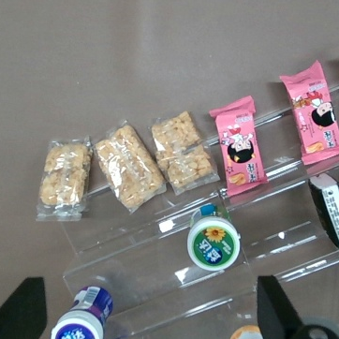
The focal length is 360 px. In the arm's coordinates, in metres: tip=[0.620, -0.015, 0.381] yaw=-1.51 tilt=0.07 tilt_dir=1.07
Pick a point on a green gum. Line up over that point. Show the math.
Green gum: pixel (212, 241)
Spot straight below the gripper: (186, 173)
Gap right in the image ~ 0.032 m
Gap up in the image ~ -0.057 m
Image right, in the arm's axes = (cos(yaw), sin(yaw)) = (cos(-1.51), sin(-1.51)) = (0.061, -0.998)
Image up, in the arm's axes = (-sin(yaw), cos(yaw)) = (0.998, 0.061)
Move = gap right * image right + gap up * image up = 0.032 * (0.061, -0.998) + (-0.057) * (0.998, 0.061) = (-0.055, -0.035) m
Target = tip + move = (0.620, -0.015) + (-0.055, -0.035) = (0.565, -0.050) m
Length of the move = sqrt((-0.055)**2 + (-0.035)**2) = 0.065 m
Lined up before moving (within 0.02 m)? 0.065 >= 0.02, so no
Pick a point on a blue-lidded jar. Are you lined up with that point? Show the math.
Blue-lidded jar: pixel (80, 336)
Spot straight below the gripper: (186, 173)
Gap right in the image ~ -0.114 m
Gap up in the image ~ -0.163 m
Image right, in the arm's axes = (cos(yaw), sin(yaw)) = (cos(-1.51), sin(-1.51)) = (0.061, -0.998)
Image up, in the arm's axes = (-sin(yaw), cos(yaw)) = (0.998, 0.061)
Move = gap right * image right + gap up * image up = -0.114 * (0.061, -0.998) + (-0.163) * (0.998, 0.061) = (-0.170, 0.104) m
Target = tip + move = (0.620, -0.015) + (-0.170, 0.104) = (0.450, 0.089) m
Length of the move = sqrt((-0.170)**2 + 0.104**2) = 0.199 m
Lined up (within 0.02 m)? 0.199 >= 0.02, so no
